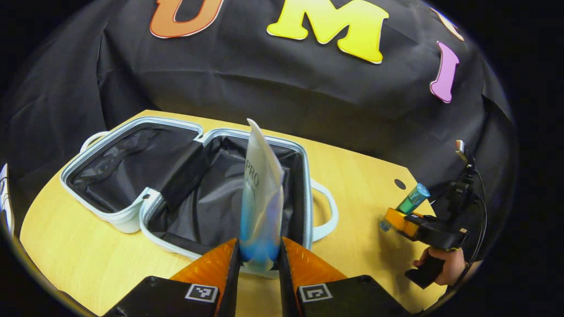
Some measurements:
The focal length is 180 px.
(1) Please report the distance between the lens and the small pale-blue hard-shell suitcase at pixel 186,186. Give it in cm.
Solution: Approx. 26.6 centimeters
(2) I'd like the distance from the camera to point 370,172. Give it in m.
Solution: Approx. 0.533 meters
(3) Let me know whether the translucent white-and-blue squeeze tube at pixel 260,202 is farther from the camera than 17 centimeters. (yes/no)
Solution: No
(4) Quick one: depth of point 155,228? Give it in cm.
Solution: Approx. 17.4 centimeters
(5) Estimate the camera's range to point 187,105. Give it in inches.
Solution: Approx. 20.8 inches
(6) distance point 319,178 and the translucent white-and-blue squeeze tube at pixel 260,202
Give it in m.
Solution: Approx. 0.365 meters
